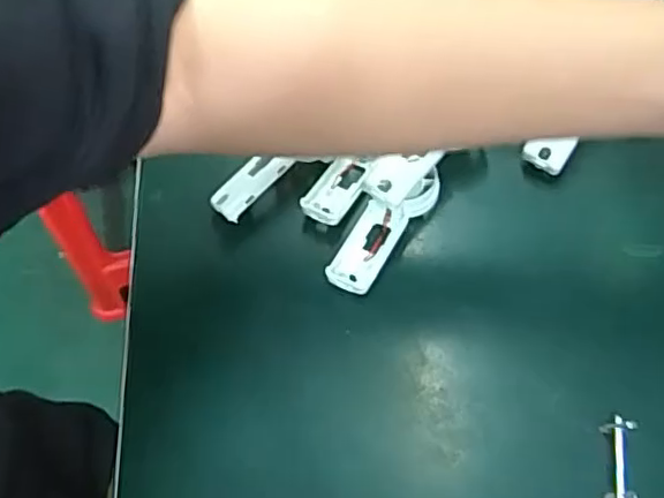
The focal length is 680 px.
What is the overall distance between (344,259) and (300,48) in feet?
0.431

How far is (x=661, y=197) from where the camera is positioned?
394mm

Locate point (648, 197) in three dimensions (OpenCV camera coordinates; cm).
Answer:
(18.7, -3.0, 39.7)

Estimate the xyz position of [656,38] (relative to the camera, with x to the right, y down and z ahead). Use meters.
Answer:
(0.122, -0.079, 0.252)

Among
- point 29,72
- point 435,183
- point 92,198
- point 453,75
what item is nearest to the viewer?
point 29,72

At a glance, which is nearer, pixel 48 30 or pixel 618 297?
pixel 48 30

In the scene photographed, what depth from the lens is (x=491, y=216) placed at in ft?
1.375

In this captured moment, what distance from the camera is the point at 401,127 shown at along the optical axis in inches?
11.22

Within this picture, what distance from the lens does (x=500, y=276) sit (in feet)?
1.395

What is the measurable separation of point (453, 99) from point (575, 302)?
0.201 meters

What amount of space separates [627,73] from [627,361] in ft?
0.726

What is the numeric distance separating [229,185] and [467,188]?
14.3 centimetres

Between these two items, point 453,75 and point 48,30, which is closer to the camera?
point 48,30

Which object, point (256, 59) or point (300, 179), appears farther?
point (300, 179)

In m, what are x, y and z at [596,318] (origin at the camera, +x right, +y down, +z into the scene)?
(0.164, 0.043, 0.417)

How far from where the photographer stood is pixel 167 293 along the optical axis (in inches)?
15.97

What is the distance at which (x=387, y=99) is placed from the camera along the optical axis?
274mm

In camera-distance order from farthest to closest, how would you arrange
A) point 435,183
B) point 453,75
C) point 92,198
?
point 92,198 → point 435,183 → point 453,75

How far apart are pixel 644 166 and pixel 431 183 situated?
12.6 centimetres

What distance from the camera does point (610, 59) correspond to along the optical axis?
10.14 inches

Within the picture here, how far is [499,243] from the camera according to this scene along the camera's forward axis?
0.423m

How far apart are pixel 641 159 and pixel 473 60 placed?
0.178 m

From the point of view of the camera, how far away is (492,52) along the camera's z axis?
265 mm
